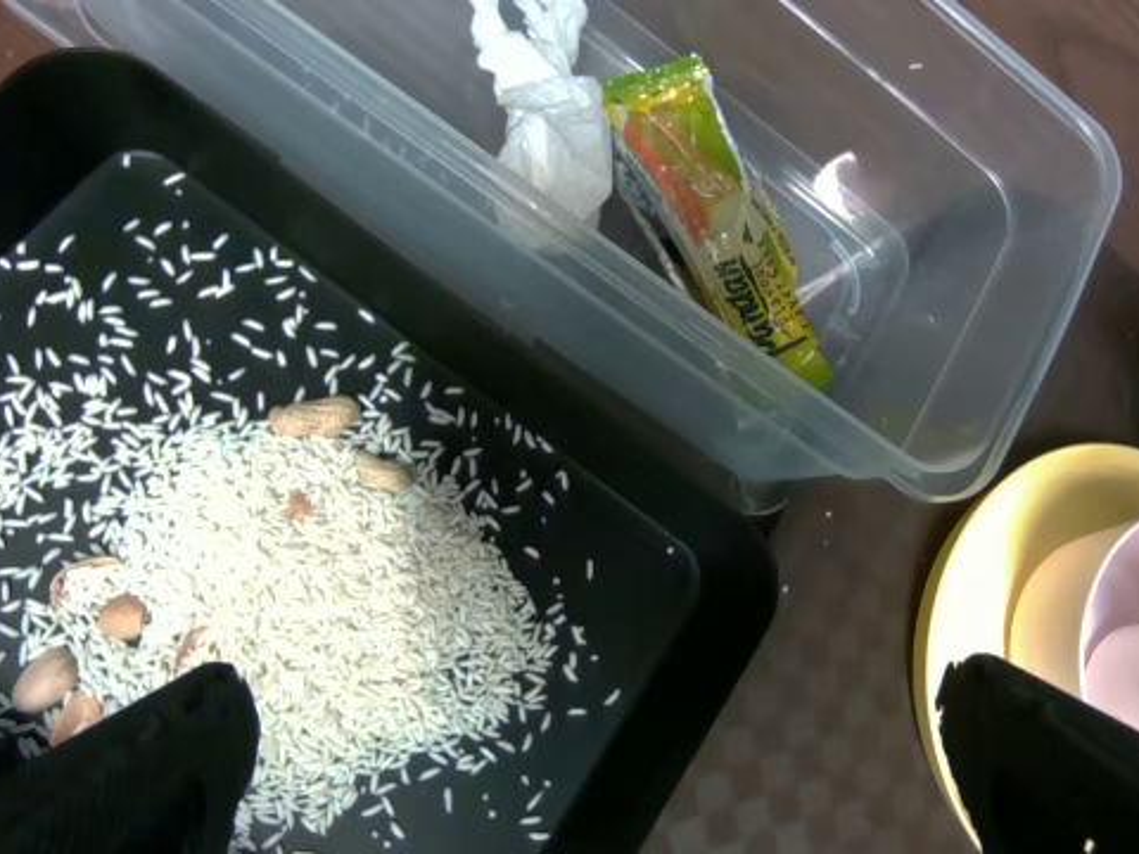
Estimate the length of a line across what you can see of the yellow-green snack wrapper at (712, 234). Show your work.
Real size ≈ 4.0 cm
Edges: (676, 253), (772, 206)
Size in pixels = √((772 − 676)² + (253 − 206)²) = 107 px
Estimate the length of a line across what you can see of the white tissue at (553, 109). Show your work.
Real size ≈ 3.3 cm
Edges: (508, 118), (601, 100)
Size in pixels = √((601 − 508)² + (118 − 100)²) = 95 px
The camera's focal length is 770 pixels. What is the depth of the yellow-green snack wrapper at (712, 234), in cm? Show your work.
Distance = focal length × real size ÷ size in pixels = 770 × 4.0 ÷ 107 = 28.8 cm
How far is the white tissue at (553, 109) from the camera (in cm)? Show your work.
Distance = focal length × real size ÷ size in pixels = 770 × 3.3 ÷ 95 = 26.7 cm
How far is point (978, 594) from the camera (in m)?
0.297
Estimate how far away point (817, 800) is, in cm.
27.6
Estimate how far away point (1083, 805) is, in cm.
6.4
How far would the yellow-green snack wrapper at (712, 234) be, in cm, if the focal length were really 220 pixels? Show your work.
Distance = focal length × real size ÷ size in pixels = 220 × 4.0 ÷ 107 = 8.2 cm
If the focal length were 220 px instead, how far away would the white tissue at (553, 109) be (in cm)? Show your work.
Distance = focal length × real size ÷ size in pixels = 220 × 3.3 ÷ 95 = 7.6 cm
